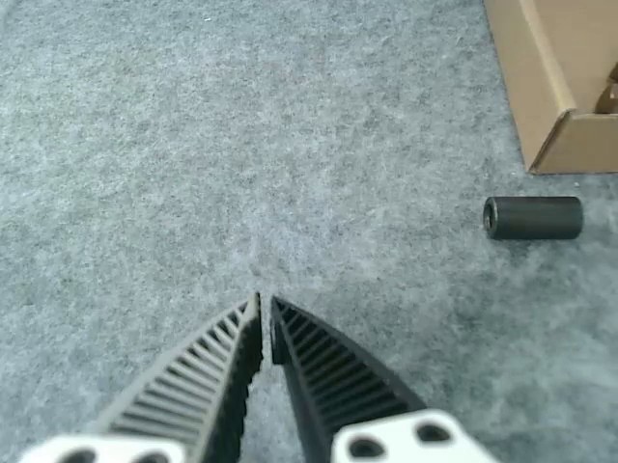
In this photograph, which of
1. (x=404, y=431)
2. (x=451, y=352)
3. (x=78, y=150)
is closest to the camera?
(x=404, y=431)

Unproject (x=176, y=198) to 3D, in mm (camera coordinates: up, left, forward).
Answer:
(19, 69, 228)

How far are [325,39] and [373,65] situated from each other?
3.8 centimetres

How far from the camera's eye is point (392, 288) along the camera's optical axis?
192mm

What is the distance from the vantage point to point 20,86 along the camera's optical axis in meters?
0.281

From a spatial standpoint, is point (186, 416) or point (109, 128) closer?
point (186, 416)

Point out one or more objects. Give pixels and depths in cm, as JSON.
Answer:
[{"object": "loose sleeve", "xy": [534, 218], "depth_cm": 18.5}]

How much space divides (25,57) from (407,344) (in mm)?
307

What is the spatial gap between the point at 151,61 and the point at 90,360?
0.186 meters

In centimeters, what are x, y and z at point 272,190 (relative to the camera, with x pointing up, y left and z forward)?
(2.3, 1.8, 22.3)

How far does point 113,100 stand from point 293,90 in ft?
0.362

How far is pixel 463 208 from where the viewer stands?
0.673 feet

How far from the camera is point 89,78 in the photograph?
0.275m

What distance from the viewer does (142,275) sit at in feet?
0.688

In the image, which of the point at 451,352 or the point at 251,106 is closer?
the point at 451,352

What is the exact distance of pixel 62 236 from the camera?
225 mm

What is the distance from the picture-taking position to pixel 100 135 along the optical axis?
0.254 m

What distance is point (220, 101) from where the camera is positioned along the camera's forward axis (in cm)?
25.6
